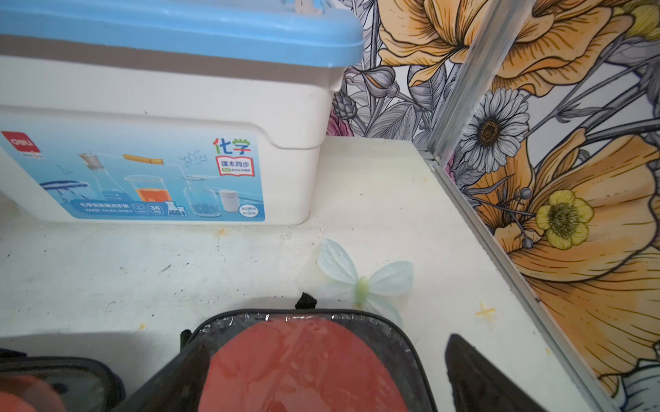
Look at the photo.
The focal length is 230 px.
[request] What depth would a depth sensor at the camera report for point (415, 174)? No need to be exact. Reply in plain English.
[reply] The distance from the camera to point (415, 174) is 0.37 m.
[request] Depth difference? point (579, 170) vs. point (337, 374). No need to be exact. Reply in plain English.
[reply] Depth-wise, point (579, 170) exceeds point (337, 374) by 0.12 m.
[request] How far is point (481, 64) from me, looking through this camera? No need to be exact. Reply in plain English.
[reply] Point (481, 64) is at a depth of 0.38 m.
